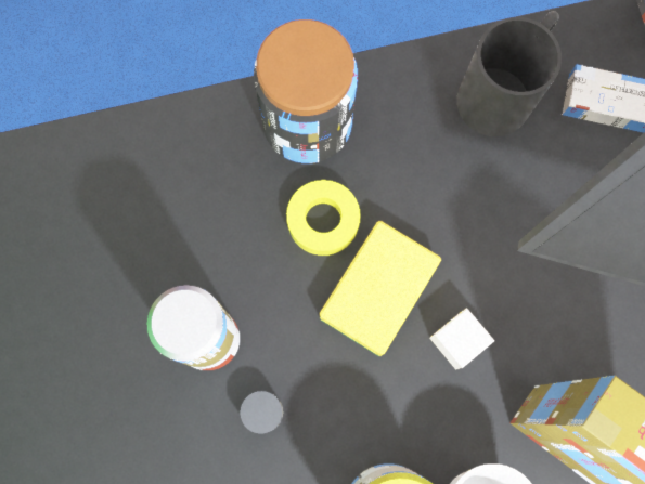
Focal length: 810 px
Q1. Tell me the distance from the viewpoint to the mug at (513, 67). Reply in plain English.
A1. Looks like 73.3 centimeters.

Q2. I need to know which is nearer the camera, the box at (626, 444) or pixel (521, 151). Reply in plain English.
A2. The box at (626, 444), I think.

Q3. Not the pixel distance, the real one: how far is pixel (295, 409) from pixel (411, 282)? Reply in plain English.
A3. Estimated: 14.6 centimeters.

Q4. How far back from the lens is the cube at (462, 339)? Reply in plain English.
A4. 66.2 centimeters from the camera.

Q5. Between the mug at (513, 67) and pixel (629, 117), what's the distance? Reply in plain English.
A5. Approximately 11.2 centimeters.

